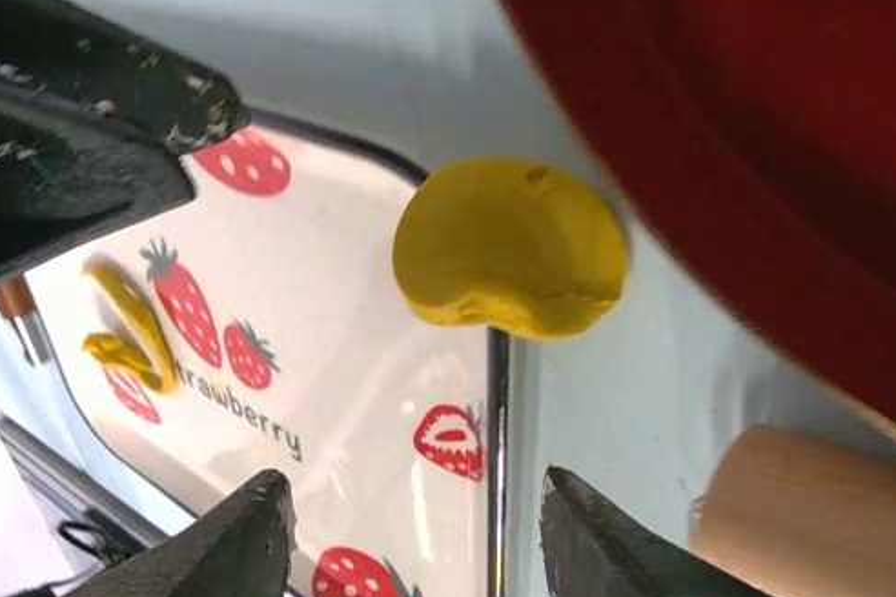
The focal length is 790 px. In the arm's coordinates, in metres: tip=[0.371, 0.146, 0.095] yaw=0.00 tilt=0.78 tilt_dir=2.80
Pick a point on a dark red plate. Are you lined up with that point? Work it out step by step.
Dark red plate: pixel (880, 124)
Going straight down, the gripper lands at: (637, 315)
Offset right in the picture ≈ 0.041 m
Offset up in the picture ≈ 0.059 m
Picture right, in the arm's axes = (cos(yaw), sin(yaw)) = (cos(0.00), sin(0.00)) = (1.000, 0.000)
Picture up, in the arm's axes = (-sin(yaw), cos(yaw)) = (0.000, 1.000)
Move = offset right × picture right + offset up × picture up = 0.041 × (1.000, 0.000) + 0.059 × (0.000, 1.000) = (0.041, 0.059) m
Goal = tip + move = (0.371, 0.146) + (0.041, 0.059) = (0.412, 0.205) m
Length of the move = √(0.041² + 0.059²) = 0.072 m
Lined up (within 0.02 m)? 0.072 ≥ 0.02, so no
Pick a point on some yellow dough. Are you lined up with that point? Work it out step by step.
Yellow dough: pixel (510, 259)
Going straight down, the gripper lands at: (637, 315)
Offset right in the picture ≈ -0.022 m
Offset up in the picture ≈ 0.017 m
Picture right, in the arm's axes = (cos(yaw), sin(yaw)) = (cos(0.00), sin(0.00)) = (1.000, 0.000)
Picture up, in the arm's axes = (-sin(yaw), cos(yaw)) = (0.000, 1.000)
Move = offset right × picture right + offset up × picture up = -0.022 × (1.000, 0.000) + 0.017 × (0.000, 1.000) = (-0.022, 0.017) m
Goal = tip + move = (0.371, 0.146) + (-0.022, 0.017) = (0.349, 0.163) m
Length of the move = √((-0.022)² + 0.017²) = 0.028 m
Lined up (within 0.02 m)? 0.028 ≥ 0.02, so no
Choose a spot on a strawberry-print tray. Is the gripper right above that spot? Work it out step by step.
Strawberry-print tray: pixel (334, 392)
Going straight down, the gripper lands at: (637, 315)
Offset right in the picture ≈ -0.120 m
Offset up in the picture ≈ -0.085 m
Picture right, in the arm's axes = (cos(yaw), sin(yaw)) = (cos(0.00), sin(0.00)) = (1.000, 0.000)
Picture up, in the arm's axes = (-sin(yaw), cos(yaw)) = (0.000, 1.000)
Move = offset right × picture right + offset up × picture up = -0.120 × (1.000, 0.000) + (-0.085) × (0.000, 1.000) = (-0.120, -0.085) m
Goal = tip + move = (0.371, 0.146) + (-0.120, -0.085) = (0.251, 0.061) m
Length of the move = √((-0.120)² + (-0.085)²) = 0.147 m
Lined up (within 0.02 m)? 0.147 ≥ 0.02, so no
